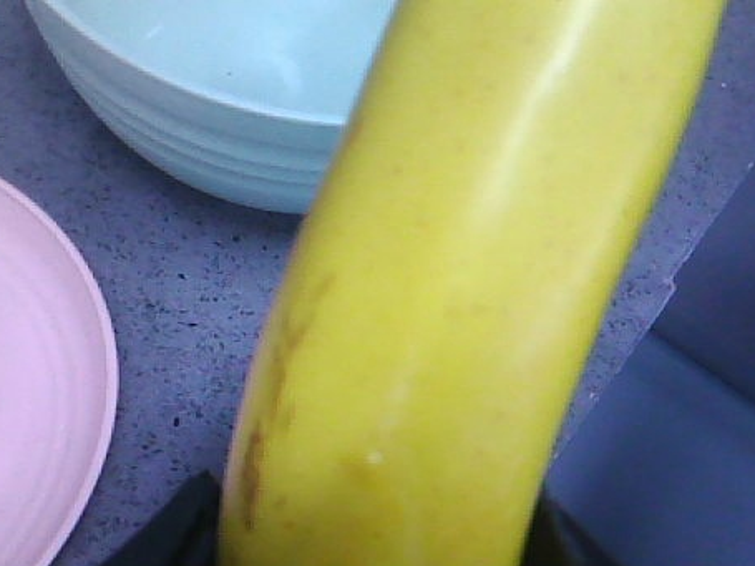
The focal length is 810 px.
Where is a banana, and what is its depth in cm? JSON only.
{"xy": [470, 228], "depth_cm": 8.7}
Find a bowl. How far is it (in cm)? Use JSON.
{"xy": [253, 65], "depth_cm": 35.3}
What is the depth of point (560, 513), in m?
0.104
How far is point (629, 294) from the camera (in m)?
0.347
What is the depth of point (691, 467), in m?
1.283
